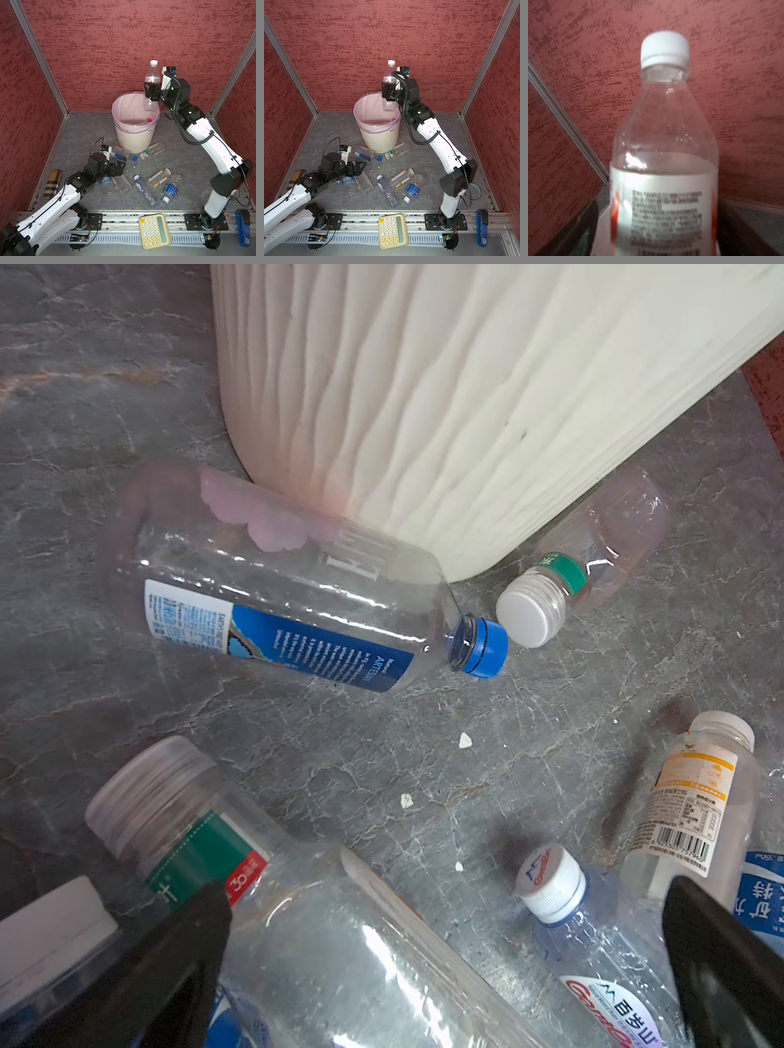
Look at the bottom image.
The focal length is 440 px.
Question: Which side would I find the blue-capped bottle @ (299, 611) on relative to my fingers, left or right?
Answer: Left.

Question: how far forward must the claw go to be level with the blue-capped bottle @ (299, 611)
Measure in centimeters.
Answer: 10.4 centimeters.

